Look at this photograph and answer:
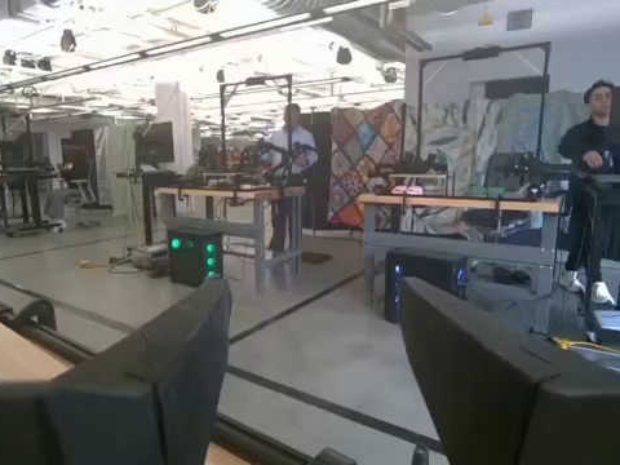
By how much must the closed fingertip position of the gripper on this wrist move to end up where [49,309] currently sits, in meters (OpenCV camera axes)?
(-0.464, 0.118, 0.605)

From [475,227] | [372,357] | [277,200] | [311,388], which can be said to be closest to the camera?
[311,388]

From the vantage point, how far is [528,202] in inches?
105.61

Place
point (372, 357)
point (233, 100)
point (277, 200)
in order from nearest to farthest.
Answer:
point (372, 357)
point (277, 200)
point (233, 100)

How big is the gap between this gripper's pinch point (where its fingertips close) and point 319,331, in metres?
2.783

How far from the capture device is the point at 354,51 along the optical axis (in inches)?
185.03

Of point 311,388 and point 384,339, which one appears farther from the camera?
point 384,339

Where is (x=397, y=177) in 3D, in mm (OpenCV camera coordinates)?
(697, -443, 3467)

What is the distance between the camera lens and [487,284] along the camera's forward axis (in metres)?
2.992

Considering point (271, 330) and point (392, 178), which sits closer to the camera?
point (271, 330)

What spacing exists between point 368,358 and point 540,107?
2623 mm

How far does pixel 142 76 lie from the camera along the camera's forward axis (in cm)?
482.7

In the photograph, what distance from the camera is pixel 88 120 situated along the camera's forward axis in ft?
16.200

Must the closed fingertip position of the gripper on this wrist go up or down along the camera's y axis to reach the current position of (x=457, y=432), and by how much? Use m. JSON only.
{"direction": "down", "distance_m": 0.020}

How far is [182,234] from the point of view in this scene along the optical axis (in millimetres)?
3635

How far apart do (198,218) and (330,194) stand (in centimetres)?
200.8

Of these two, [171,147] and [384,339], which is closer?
[384,339]

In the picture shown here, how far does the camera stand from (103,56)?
474.1 centimetres

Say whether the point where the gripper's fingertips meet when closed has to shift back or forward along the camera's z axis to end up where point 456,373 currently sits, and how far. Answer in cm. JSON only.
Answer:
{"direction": "back", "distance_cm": 2.8}

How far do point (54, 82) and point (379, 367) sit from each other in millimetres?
4875

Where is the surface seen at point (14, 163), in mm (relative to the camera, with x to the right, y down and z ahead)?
(-3548, -831, 4809)

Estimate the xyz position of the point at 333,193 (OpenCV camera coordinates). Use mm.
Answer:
(290, -493, 5329)

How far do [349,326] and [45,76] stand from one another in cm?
456.7

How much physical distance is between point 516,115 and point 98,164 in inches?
176.80

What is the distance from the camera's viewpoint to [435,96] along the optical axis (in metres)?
4.221

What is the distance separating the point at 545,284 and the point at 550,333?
0.315 metres

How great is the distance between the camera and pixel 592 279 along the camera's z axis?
2845 mm
